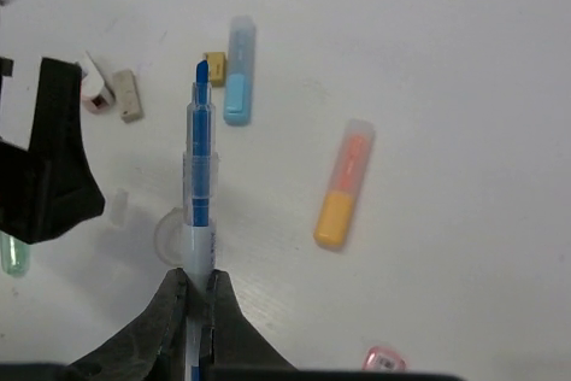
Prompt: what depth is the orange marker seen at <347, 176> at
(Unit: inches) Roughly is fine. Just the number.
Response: 16

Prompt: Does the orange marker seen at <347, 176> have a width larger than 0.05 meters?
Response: no

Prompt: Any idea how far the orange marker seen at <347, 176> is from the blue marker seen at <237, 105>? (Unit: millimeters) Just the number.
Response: 120

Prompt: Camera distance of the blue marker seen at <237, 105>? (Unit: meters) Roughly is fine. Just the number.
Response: 0.43

